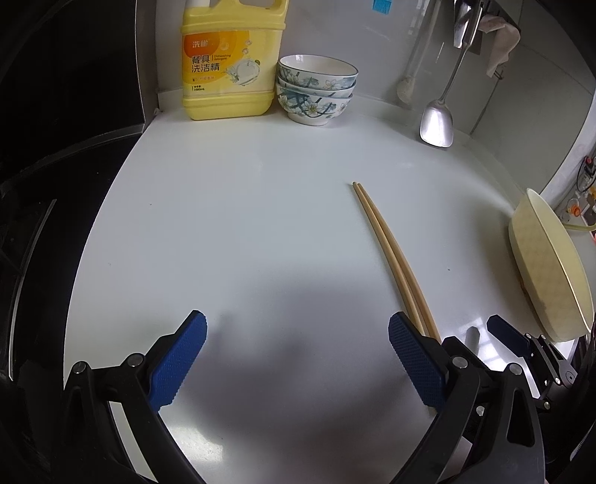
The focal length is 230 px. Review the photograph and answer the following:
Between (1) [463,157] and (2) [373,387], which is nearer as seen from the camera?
(2) [373,387]

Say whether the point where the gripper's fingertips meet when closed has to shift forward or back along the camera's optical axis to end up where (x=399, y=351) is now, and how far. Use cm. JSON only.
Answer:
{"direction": "back", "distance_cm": 3.3}

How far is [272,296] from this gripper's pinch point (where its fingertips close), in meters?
0.030

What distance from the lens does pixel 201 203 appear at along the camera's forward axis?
0.631ft

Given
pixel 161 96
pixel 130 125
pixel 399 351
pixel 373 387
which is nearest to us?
pixel 399 351

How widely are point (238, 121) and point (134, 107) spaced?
0.573ft

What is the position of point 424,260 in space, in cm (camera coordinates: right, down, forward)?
(12.3, 1.2, 19.8)

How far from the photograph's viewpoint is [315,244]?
0.186 meters

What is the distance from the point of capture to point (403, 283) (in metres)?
0.174

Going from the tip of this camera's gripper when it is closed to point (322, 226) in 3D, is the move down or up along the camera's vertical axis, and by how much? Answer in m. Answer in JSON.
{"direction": "up", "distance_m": 0.054}

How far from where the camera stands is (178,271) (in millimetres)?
152

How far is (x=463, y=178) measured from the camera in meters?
0.336

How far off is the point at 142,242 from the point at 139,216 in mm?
33

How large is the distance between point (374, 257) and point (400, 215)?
0.243ft

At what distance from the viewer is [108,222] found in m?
0.163

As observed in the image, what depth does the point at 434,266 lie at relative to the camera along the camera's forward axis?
0.643 feet

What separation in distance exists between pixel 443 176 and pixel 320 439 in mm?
393

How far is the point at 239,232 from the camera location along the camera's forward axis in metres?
0.181

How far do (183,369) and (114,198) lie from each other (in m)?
0.207

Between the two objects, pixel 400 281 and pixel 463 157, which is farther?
pixel 463 157

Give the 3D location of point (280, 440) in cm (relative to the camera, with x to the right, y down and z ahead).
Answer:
(-1.0, 11.4, 10.0)

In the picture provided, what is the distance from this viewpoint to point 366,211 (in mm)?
219

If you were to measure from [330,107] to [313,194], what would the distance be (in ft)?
0.513

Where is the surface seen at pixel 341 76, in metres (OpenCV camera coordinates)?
(0.056, -0.222, 0.229)

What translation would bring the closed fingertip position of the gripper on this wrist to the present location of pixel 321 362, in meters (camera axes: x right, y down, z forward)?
(0.015, 0.038, 0.003)

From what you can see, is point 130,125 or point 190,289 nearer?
point 190,289

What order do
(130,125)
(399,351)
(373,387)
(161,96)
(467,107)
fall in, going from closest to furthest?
(399,351) → (373,387) → (130,125) → (161,96) → (467,107)
